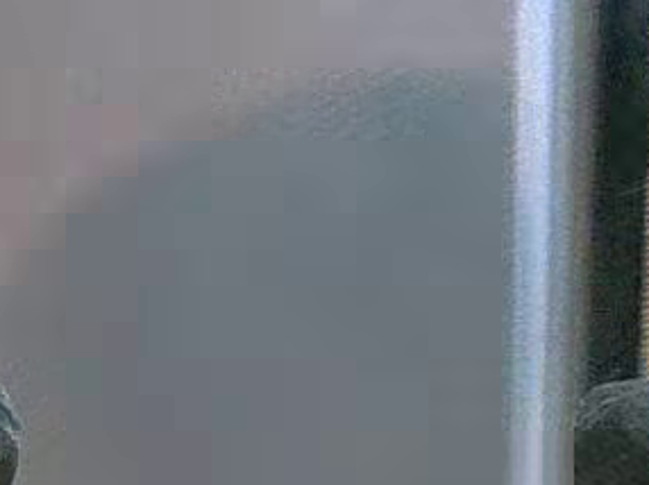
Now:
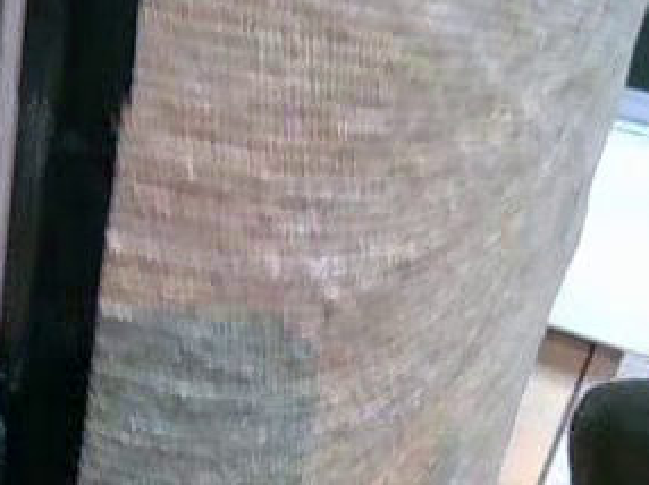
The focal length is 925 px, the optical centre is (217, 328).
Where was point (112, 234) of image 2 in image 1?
[648, 225]
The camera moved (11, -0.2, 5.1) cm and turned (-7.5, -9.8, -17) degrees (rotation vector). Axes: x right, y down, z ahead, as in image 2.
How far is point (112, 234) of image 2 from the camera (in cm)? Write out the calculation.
In image 1: (648, 225)
Lens distortion: small
Without the rotation = (648, 225) rotated by (7.5, 9.8, 17) degrees = (898, 257)
Shift in x = 898 - 112 = 786 px
Pixels from centre = 898 - 217 = 681 px
Depth = (focal length * move right - pixels from centre * move ahead) / shift = (925 * 11 - 681 * 5.1) / 786 = (10175 - 3473.1) / 786 = 6701.9 / 786 = 8.5 cm
